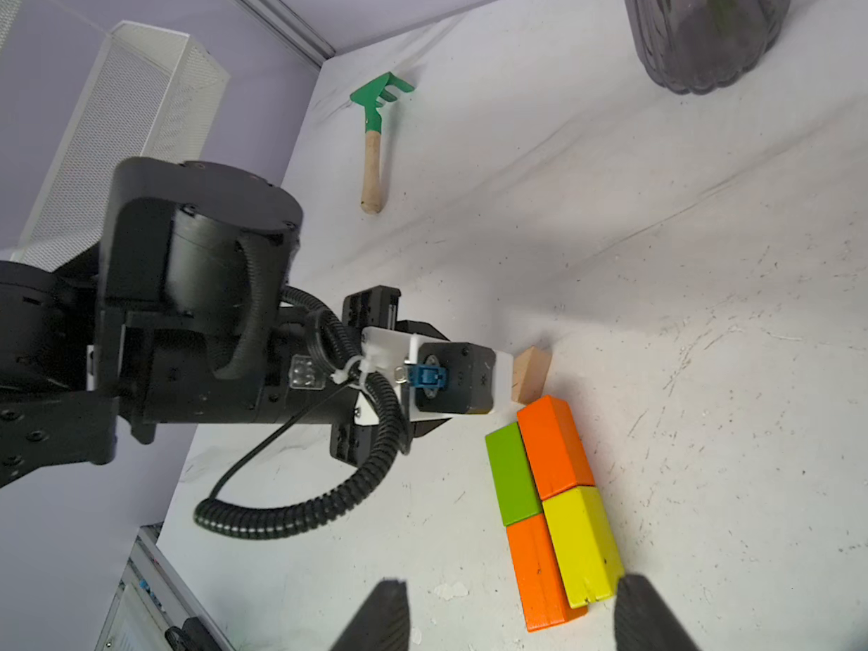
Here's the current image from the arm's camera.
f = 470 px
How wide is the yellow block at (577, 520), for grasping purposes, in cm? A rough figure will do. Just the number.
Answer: 4
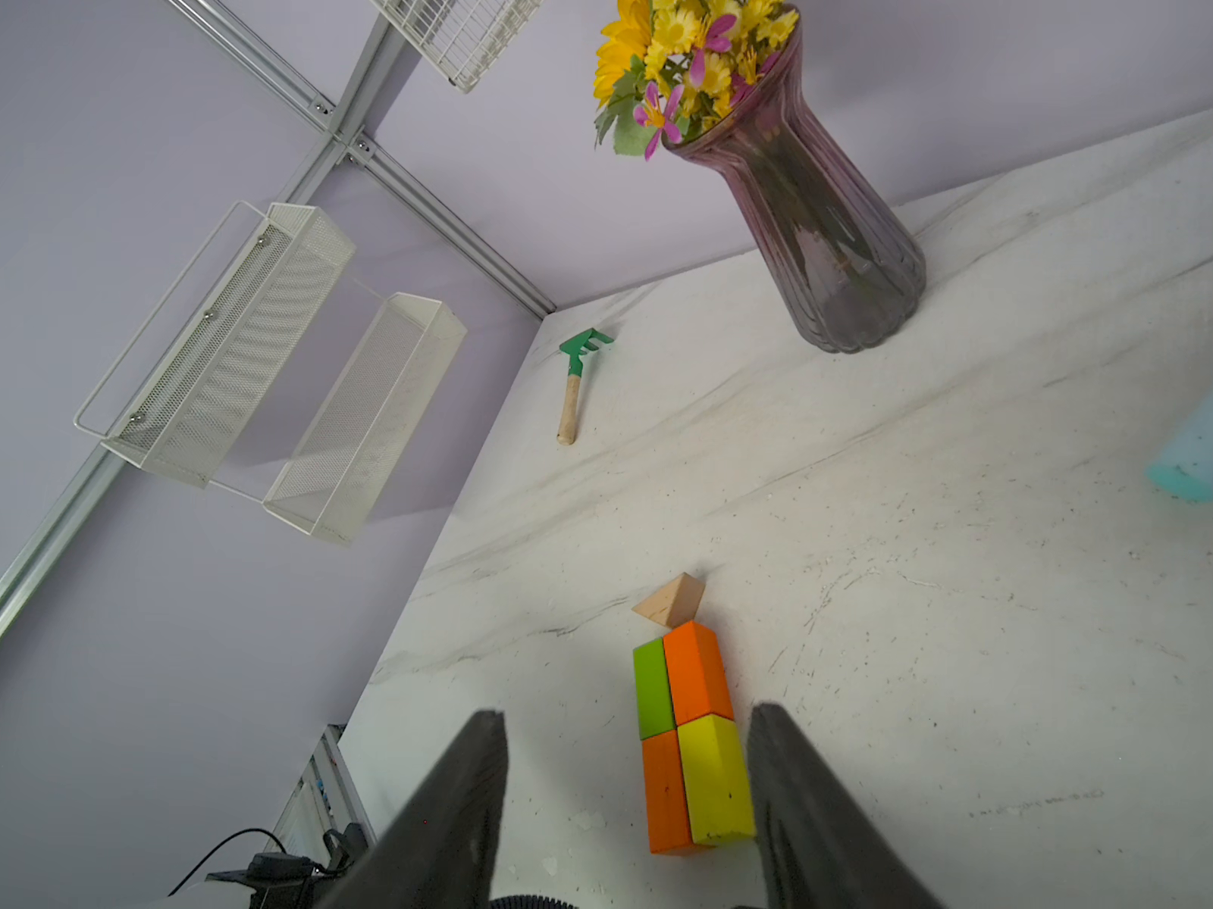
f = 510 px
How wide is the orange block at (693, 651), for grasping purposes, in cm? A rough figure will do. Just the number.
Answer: 4
